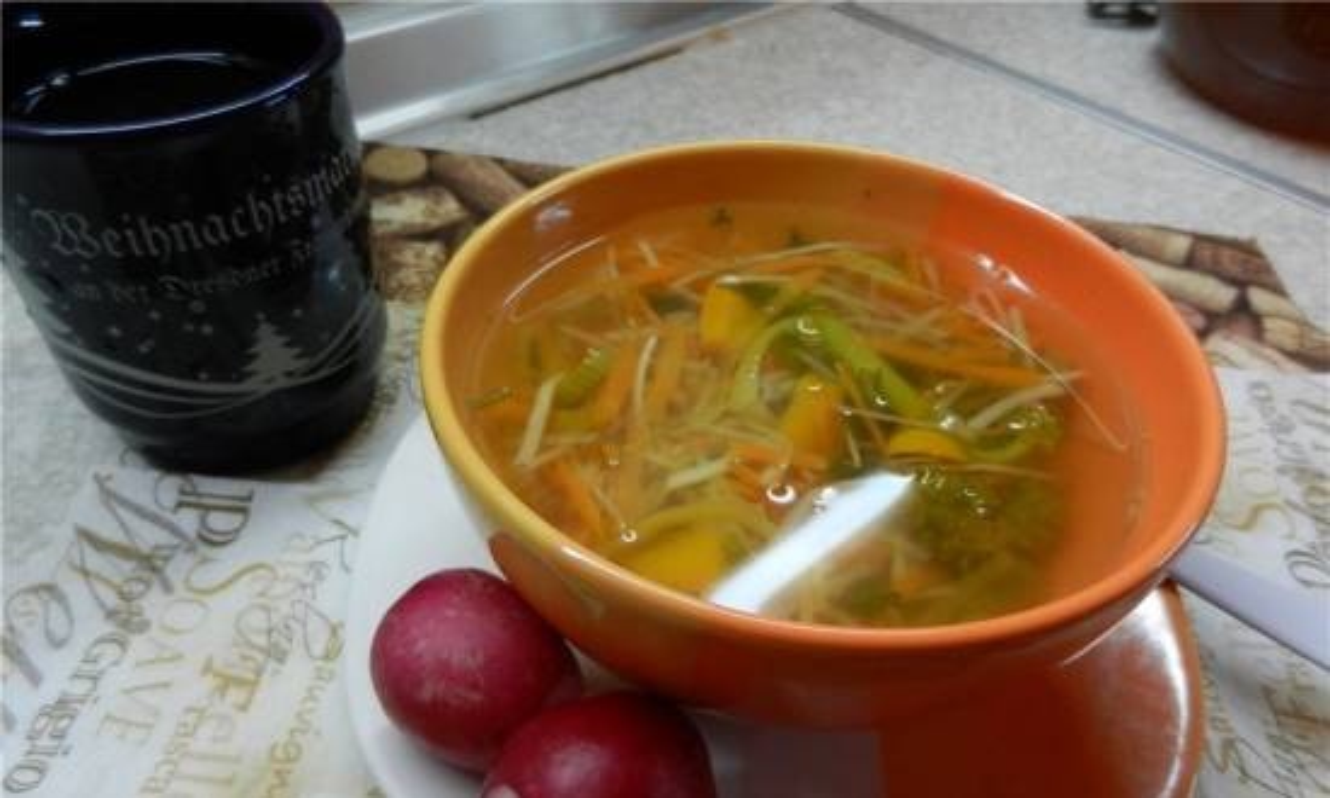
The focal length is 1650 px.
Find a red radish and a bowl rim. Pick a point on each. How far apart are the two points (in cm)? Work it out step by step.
Red radish: at (467, 663), depth ≈ 31.4 cm
Bowl rim: at (804, 632), depth ≈ 27.2 cm
Gap across the image ≈ 6.1 cm
Depth gap = 31.4 − 27.2 = 4.2 cm
Straight-line distance = √(gap across the image² + depth gap²) = √(6.1² + 4.2²) = 7.4 cm
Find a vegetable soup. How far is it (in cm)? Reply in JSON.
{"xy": [806, 417], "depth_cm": 34.7}
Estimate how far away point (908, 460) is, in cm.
34.1
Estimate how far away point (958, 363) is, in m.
0.368
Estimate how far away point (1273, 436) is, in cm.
42.6
